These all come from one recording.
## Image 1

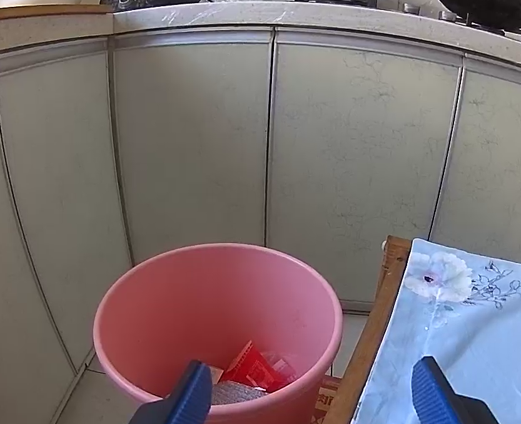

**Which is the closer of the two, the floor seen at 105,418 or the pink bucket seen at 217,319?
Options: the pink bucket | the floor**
the pink bucket

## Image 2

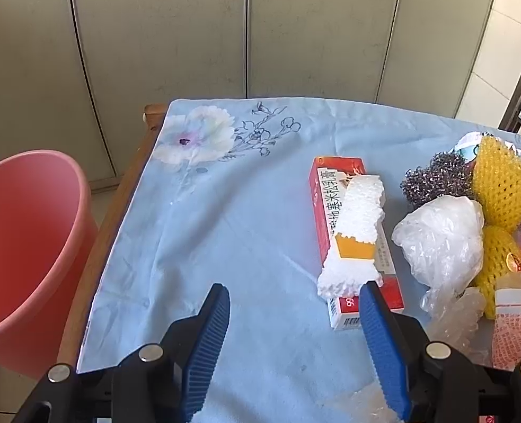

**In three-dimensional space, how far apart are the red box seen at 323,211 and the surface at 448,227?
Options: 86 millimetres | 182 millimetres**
86 millimetres

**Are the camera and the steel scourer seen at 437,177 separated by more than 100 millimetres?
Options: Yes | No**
Yes

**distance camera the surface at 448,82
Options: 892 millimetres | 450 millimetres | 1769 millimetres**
892 millimetres

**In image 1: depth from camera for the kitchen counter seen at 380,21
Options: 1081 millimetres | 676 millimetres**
676 millimetres

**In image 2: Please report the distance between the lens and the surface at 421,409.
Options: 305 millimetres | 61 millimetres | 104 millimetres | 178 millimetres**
61 millimetres

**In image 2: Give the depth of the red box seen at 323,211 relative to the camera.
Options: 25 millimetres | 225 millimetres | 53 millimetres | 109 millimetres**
225 millimetres

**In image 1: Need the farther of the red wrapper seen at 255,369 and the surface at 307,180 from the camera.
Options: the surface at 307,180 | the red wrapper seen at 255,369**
the surface at 307,180

